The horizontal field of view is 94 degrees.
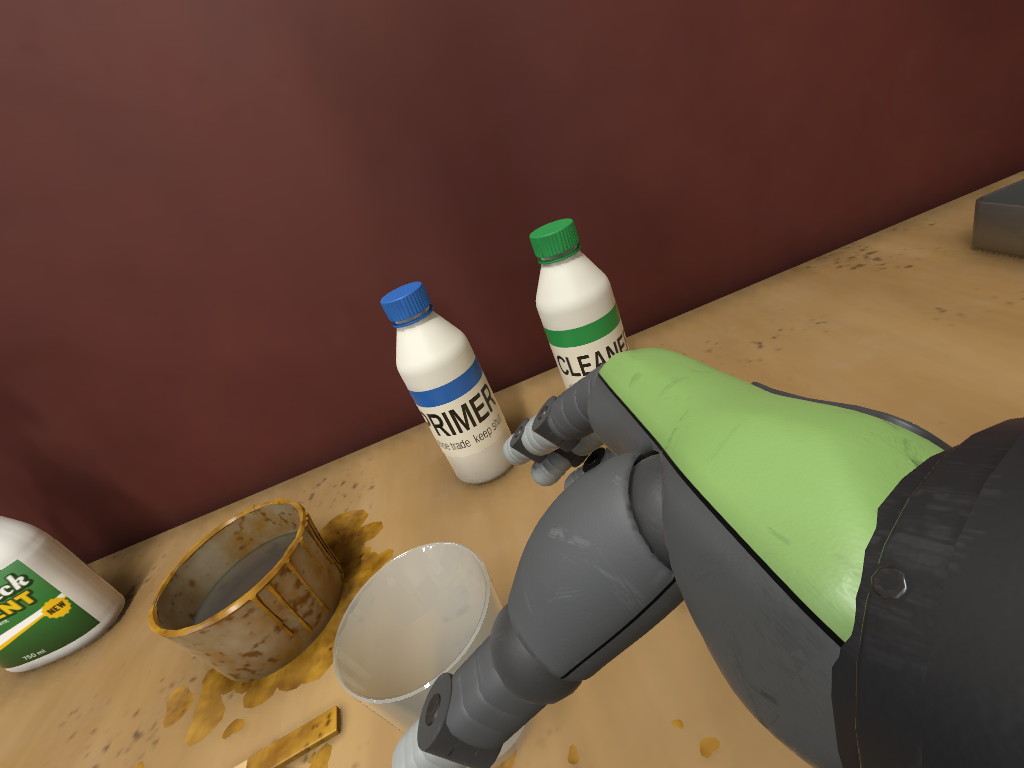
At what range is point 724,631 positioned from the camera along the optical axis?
0.064m

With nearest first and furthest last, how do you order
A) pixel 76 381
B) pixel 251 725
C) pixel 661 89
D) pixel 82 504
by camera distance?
pixel 251 725
pixel 661 89
pixel 76 381
pixel 82 504

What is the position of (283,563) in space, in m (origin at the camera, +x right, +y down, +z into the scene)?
(-0.148, 0.117, 0.311)

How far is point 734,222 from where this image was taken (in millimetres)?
499

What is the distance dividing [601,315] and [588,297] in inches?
0.73

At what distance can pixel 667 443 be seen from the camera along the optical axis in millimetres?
86

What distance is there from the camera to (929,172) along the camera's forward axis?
51.0 centimetres

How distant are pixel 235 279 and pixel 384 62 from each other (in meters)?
0.231

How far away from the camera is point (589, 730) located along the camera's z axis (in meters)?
0.227

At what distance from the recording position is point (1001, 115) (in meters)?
0.495

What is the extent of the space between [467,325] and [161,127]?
300 millimetres

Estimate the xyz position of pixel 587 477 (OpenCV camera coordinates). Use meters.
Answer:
(0.015, 0.019, 0.095)

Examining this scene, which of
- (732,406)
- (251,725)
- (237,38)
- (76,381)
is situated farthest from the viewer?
(76,381)

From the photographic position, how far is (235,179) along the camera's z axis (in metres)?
0.409

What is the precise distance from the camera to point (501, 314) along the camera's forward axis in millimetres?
501

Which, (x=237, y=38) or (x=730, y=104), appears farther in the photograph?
(x=730, y=104)

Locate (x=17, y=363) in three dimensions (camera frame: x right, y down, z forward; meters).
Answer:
(-0.460, -0.019, 0.445)

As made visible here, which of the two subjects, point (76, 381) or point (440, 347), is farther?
point (76, 381)

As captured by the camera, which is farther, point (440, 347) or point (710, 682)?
point (440, 347)

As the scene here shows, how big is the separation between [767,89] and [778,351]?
249 millimetres

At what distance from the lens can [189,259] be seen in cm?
43.0

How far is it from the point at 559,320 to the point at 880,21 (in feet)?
1.382

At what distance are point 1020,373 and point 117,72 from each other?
671mm
